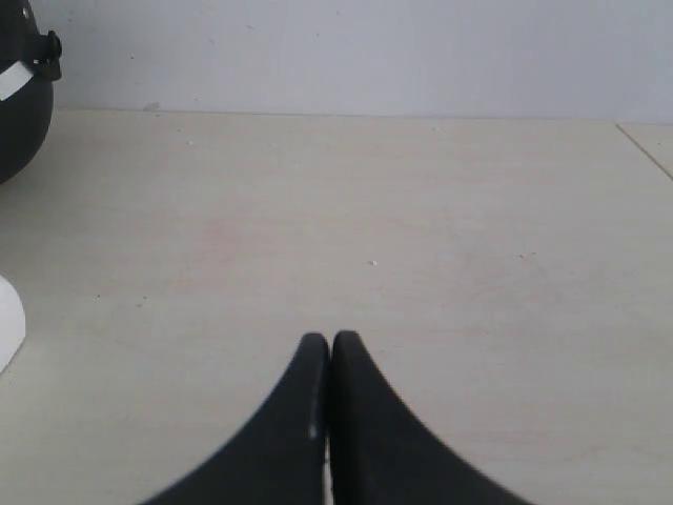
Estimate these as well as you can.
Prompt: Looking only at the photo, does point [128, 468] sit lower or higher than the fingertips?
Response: lower

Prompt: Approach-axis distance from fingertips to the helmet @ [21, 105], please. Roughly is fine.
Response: 13in

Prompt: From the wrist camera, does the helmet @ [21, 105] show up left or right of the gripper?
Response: left

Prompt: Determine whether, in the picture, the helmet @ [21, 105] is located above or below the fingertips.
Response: above

